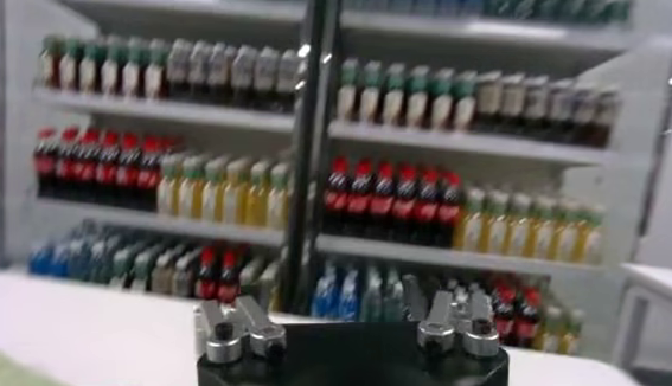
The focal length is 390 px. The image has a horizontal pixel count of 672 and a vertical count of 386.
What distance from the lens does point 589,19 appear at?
1.248 meters

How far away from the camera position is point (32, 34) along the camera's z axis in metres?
1.860

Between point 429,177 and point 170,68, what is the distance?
0.906 metres

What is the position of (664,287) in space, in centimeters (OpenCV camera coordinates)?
(75.6, 21.7, 90.3)

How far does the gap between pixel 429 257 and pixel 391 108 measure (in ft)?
1.579

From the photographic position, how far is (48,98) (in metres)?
1.271

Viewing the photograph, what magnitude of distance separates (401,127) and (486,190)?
1.174 feet

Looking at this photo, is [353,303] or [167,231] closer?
[353,303]

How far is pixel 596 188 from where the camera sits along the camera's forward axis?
4.305 ft

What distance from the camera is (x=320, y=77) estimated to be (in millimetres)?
1122

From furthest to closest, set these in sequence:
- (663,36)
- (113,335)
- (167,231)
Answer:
(167,231), (663,36), (113,335)

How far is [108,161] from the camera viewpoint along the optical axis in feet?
4.215

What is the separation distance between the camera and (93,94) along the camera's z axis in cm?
129.5

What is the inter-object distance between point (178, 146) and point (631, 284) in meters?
1.497

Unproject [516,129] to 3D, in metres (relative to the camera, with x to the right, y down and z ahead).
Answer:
(0.569, -0.200, 1.253)

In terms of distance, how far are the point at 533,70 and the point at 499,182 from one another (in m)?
0.437

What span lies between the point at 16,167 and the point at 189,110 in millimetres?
1328

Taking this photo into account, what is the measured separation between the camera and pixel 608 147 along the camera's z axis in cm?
123.4

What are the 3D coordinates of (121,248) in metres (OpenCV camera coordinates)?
(-0.767, 0.197, 1.380)

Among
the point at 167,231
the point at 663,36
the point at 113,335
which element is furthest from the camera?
the point at 167,231

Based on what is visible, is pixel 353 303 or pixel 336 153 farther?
pixel 336 153

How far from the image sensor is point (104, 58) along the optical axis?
1.291m

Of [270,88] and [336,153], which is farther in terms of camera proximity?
[336,153]
